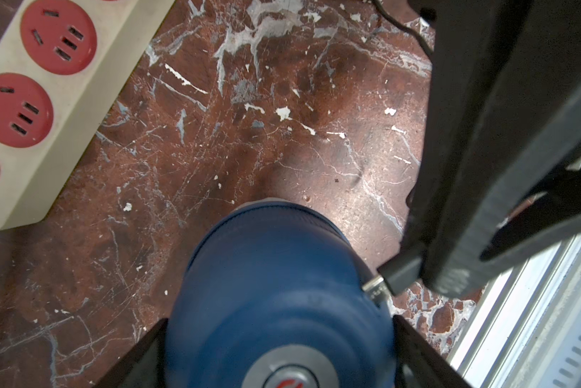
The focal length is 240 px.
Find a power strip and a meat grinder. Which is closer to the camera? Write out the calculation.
Power strip: at (110, 65), depth ~ 14.0 cm
Meat grinder: at (270, 296), depth ~ 7.0 cm
Depths: 7.0 < 14.0
Answer: meat grinder
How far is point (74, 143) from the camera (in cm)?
14.9
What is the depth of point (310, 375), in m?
0.070
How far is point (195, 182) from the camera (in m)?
0.173
